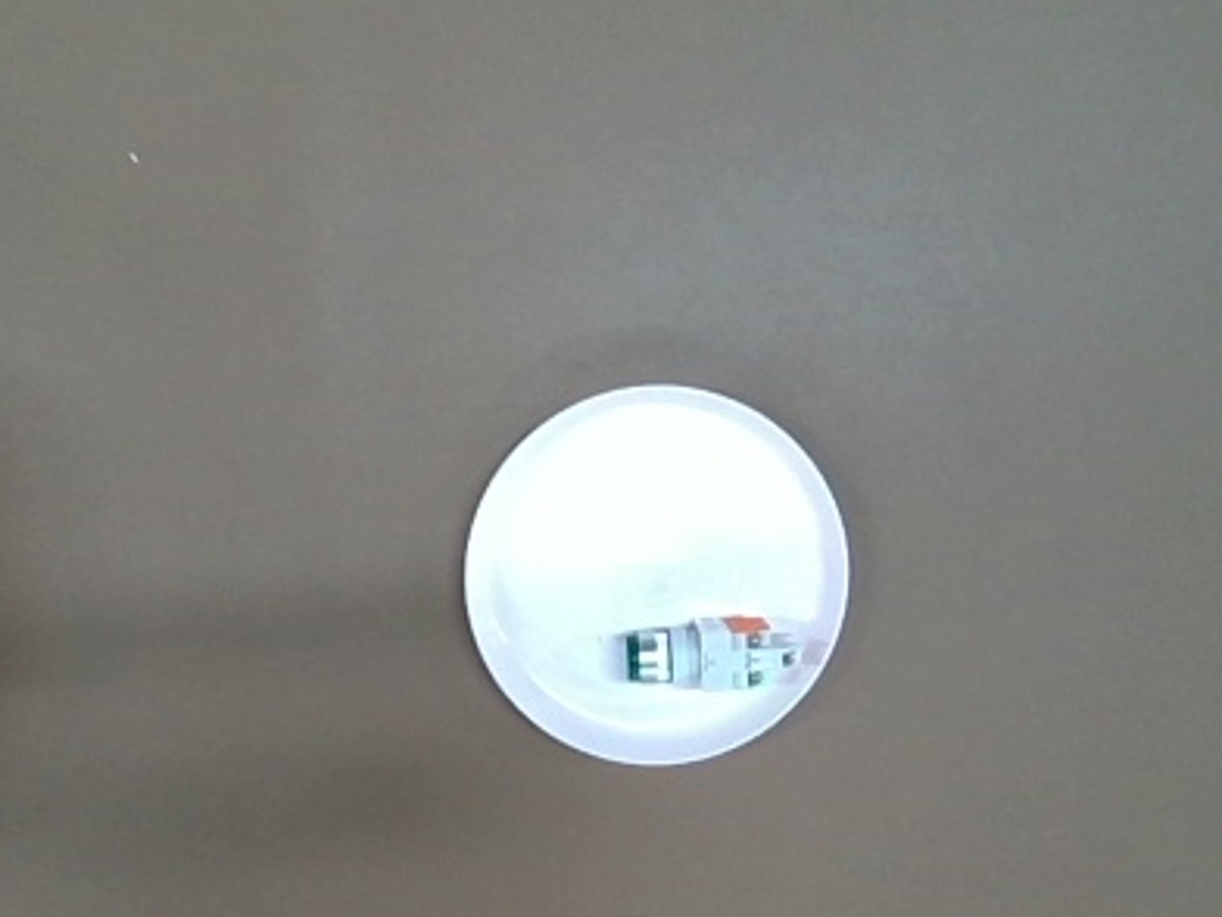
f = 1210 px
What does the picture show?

A round white plate on a plain grey-brown surface, holding a small pale plastic part with green and orange details.

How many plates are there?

One.

Quick check: width of the object at pixel <593, 534> in m? Reply in plain English.

From the image, the width of the object at pixel <593, 534> is estimated at 0.185 metres.

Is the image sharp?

No, it's a bit blurry.

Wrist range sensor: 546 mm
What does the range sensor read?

546 mm

Tell me the distance from the viewpoint to the object at pixel <593, 534>. Measure in m. Reply in plain English.

The object at pixel <593, 534> has a depth from the camera of 0.591 metres.

